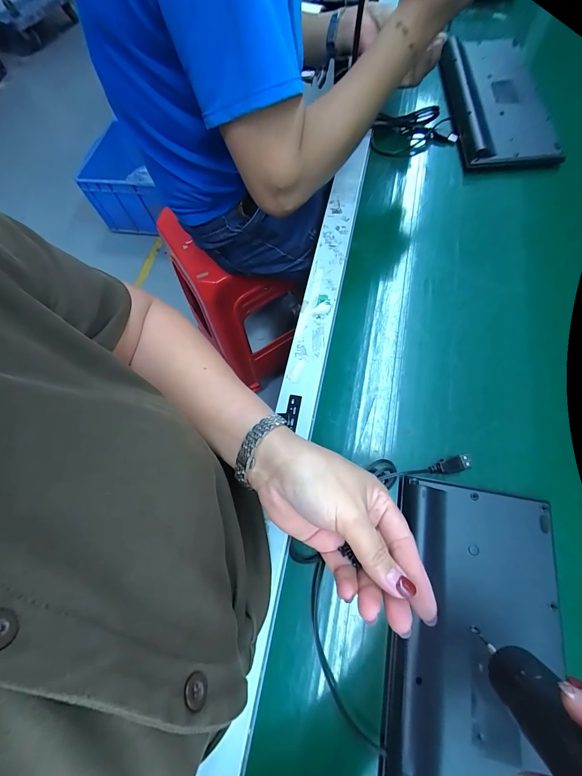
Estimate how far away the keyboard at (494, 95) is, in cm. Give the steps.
Endpoints: (482, 40), (516, 169)
Physical size ≈ 19.8 cm
Size in the image = √((516 − 482)² + (169 − 40)²) = 133 px
Focal length ≈ 310 px
Distance from the camera = focal length × physical size / size in the image = 310 × 19.8 / 133 = 46.2 cm
